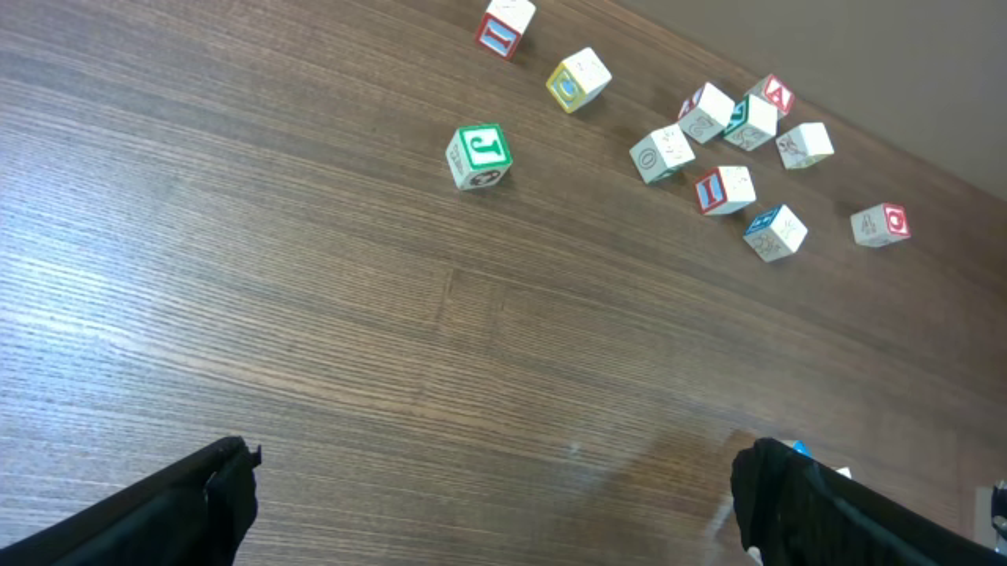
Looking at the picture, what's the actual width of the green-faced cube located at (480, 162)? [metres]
0.040
